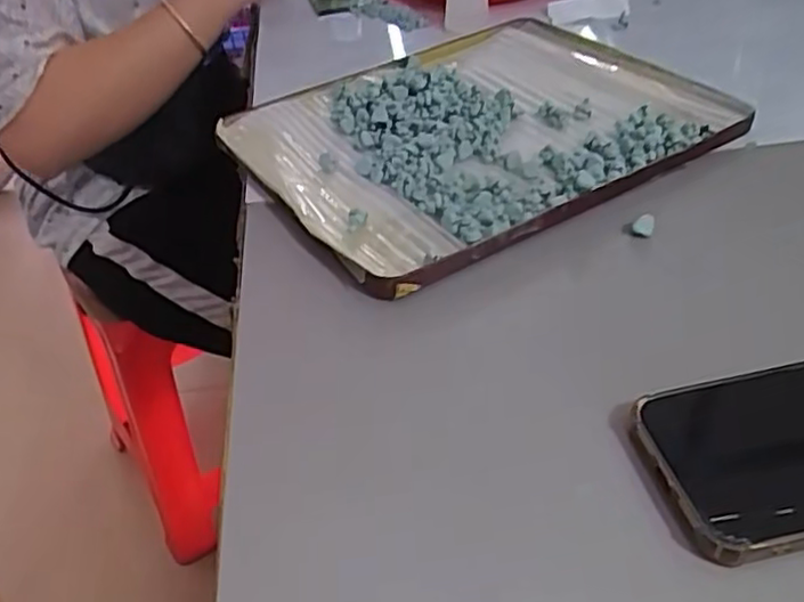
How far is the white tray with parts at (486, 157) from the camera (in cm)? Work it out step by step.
Endpoints: (355, 281), (736, 98)
True size ≈ 29.4 cm
Apparent size = √((736 − 355)² + (281 − 98)²) = 423 px
Focal length ≈ 740 px
Distance = focal length × true size / apparent size = 740 × 29.4 / 423 = 51.4 cm
